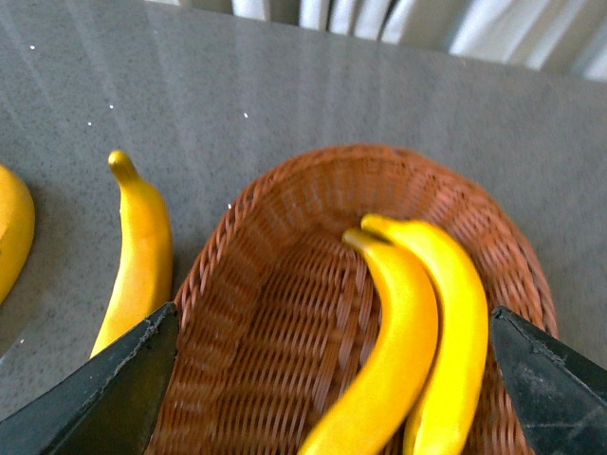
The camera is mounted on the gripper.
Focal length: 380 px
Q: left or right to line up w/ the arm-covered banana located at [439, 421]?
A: My answer: right.
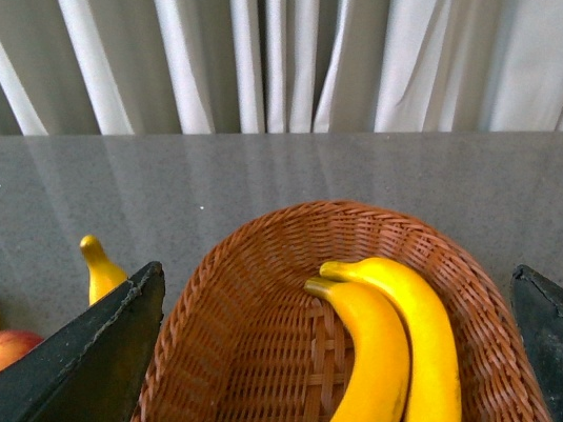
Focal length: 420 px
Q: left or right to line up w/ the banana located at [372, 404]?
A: My answer: right.
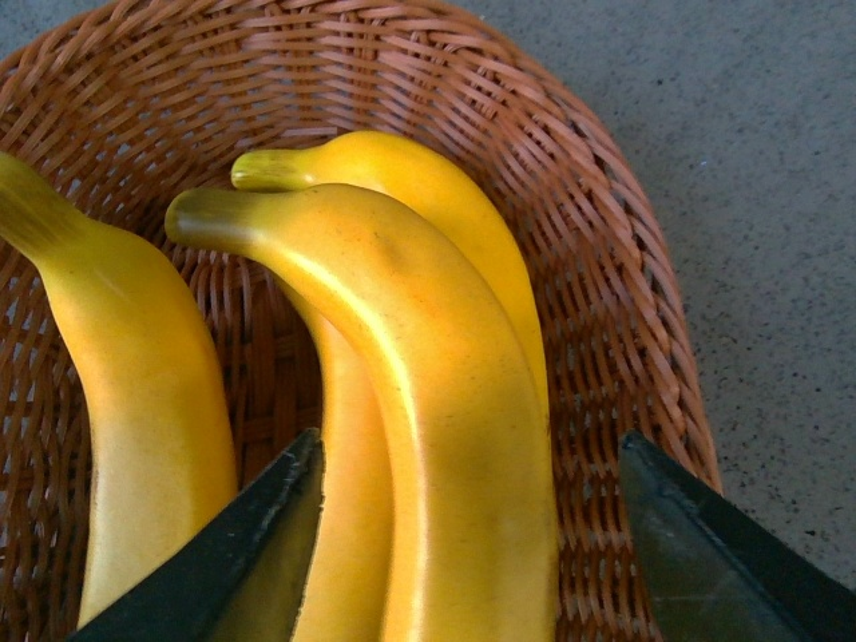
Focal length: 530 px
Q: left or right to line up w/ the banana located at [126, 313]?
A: My answer: left.
